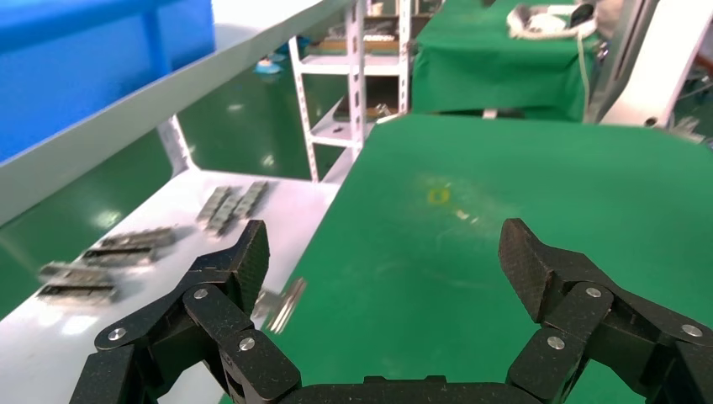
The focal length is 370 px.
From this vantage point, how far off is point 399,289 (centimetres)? Looks like 40.7 cm.
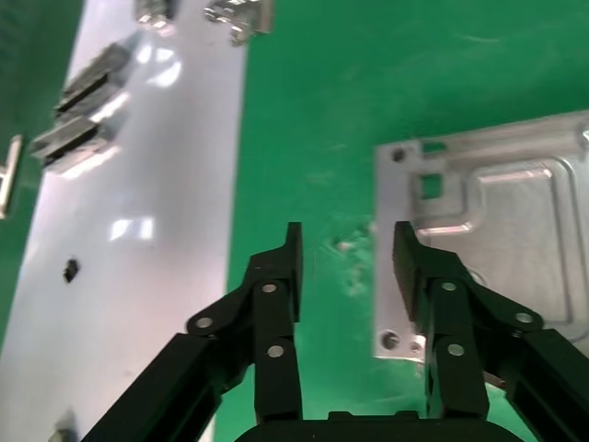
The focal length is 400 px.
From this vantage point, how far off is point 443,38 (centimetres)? Looks like 25.1 cm.
